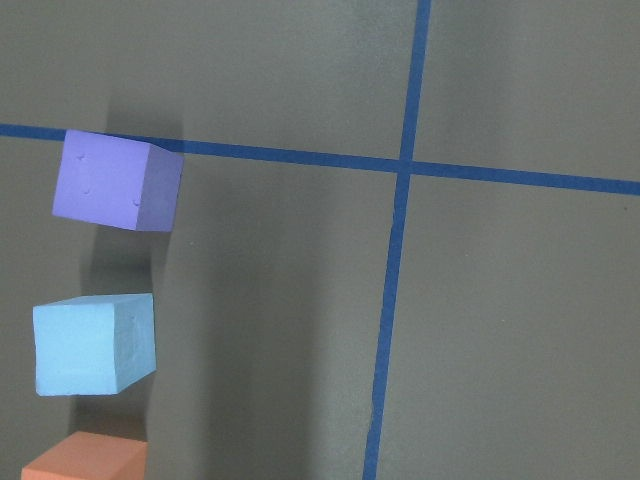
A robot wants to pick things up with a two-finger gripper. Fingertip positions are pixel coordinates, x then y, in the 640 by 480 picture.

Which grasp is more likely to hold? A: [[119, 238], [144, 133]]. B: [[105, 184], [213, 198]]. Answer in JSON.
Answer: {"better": "A", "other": "finger_hits_object"}

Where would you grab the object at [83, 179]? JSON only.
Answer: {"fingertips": [[104, 232], [129, 133]]}

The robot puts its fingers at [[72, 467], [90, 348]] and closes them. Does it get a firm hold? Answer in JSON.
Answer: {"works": false, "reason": "finger_hits_object"}

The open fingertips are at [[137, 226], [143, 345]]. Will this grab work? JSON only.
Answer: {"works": false, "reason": "finger_hits_object"}

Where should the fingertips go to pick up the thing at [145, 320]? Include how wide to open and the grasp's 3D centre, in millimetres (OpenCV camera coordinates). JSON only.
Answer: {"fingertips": [[70, 286], [125, 396]], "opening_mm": 90, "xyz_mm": [-163, 76, 339]}

